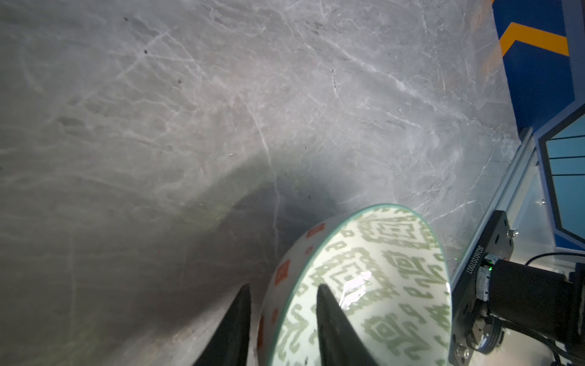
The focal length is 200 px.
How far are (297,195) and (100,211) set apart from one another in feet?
0.330

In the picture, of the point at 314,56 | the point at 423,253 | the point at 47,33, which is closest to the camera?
the point at 47,33

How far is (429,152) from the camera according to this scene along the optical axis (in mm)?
215

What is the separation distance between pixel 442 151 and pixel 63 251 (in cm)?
30.7

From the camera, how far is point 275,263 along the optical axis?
12.9cm

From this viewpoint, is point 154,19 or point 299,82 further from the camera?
point 299,82

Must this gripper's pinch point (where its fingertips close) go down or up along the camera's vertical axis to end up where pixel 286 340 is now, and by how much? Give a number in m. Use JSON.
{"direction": "down", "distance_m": 0.035}

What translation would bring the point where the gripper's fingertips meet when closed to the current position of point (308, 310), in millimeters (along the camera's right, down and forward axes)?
(16, 26, 35)

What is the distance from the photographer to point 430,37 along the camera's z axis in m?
0.216

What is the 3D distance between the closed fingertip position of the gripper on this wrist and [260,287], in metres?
0.034

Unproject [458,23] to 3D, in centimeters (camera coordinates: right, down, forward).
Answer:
(20.9, -17.4, 24.6)

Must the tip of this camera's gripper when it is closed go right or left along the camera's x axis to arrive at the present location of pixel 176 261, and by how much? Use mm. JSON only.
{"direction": "left", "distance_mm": 53}

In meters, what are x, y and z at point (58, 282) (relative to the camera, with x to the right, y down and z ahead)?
(-0.091, 0.039, 0.082)

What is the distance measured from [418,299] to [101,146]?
0.186m

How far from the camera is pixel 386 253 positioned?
0.133 m

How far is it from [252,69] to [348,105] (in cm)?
7.8

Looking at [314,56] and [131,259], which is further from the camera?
[314,56]

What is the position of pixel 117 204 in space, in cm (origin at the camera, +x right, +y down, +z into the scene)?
(-7.5, 1.1, 9.1)

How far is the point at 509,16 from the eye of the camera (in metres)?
0.335

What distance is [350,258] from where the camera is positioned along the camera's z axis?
139 mm

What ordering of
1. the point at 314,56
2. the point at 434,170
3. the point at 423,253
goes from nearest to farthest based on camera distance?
the point at 423,253
the point at 314,56
the point at 434,170

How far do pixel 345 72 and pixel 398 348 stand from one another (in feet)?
0.590

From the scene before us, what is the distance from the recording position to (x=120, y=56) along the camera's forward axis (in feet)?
0.302

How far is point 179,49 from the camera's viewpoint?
0.339 feet

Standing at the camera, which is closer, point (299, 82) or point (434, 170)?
point (299, 82)

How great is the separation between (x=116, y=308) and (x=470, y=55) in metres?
0.409

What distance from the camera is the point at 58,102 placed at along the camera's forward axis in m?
0.083
